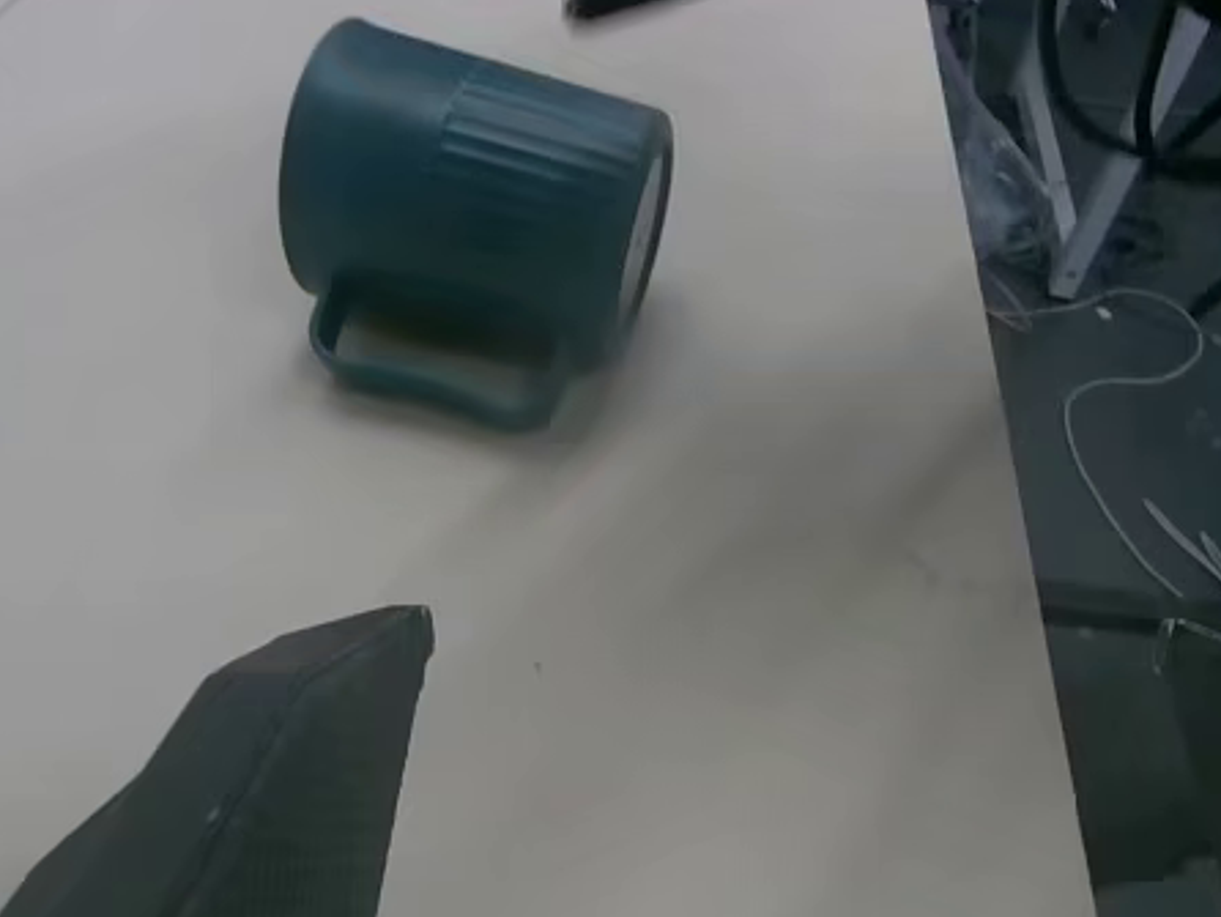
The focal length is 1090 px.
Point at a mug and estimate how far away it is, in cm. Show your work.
Location: (472, 182)
Edges: (407, 402), (507, 66)
Size in pixels = sqrt((507 - 407)^2 + (402 - 66)^2) = 351 px
Physical size ≈ 8.7 cm
Distance from the camera = focal length * physical size / size in pixels = 1090 * 8.7 / 351 = 27.0 cm
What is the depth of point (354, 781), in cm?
8.0
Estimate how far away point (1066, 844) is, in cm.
23.8
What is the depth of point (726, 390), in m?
0.319
